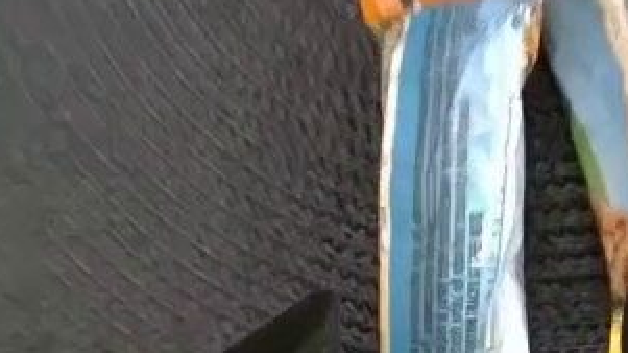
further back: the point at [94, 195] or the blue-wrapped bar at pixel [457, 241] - the point at [94, 195]
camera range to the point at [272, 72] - 6.1 inches
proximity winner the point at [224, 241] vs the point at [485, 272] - the point at [485, 272]
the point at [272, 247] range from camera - 6.0 inches
